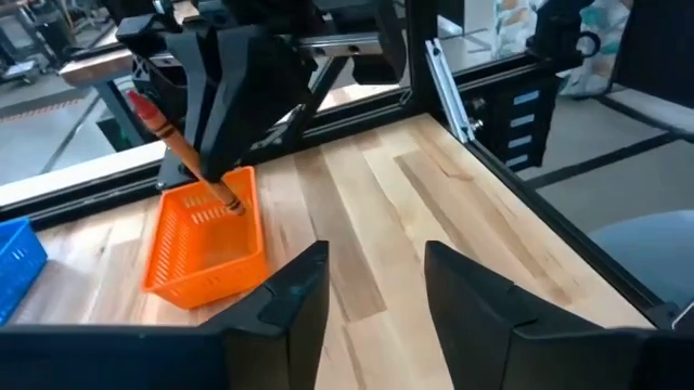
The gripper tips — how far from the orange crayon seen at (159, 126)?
The fingertips are 12 cm from the orange crayon seen at (159, 126).
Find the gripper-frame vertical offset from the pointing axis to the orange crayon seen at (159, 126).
The gripper's vertical error to the orange crayon seen at (159, 126), expressed in its own frame, is 3 cm up.
